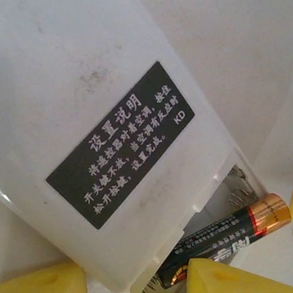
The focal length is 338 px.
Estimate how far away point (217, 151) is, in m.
0.091
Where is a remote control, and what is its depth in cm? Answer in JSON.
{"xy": [52, 99], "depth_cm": 6.5}
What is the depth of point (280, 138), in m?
0.132
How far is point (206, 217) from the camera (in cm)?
10.6
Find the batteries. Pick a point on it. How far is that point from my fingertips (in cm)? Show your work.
Where the fingertips would meet: at (134, 275), depth ~ 9.4 cm
Batteries: at (232, 236), depth ~ 9.5 cm
Forward = object depth - fingertip depth = 9.5 - 9.4 = 0.1 cm
Right of the fingertips ~ 2.8 cm
Down from the fingertips ~ -1.0 cm
Straight-line distance = sqrt(forward**2 + right**2 + down**2) = sqrt(0.1**2 + 2.8**2 + (-1.0)**2) = 3.0 cm
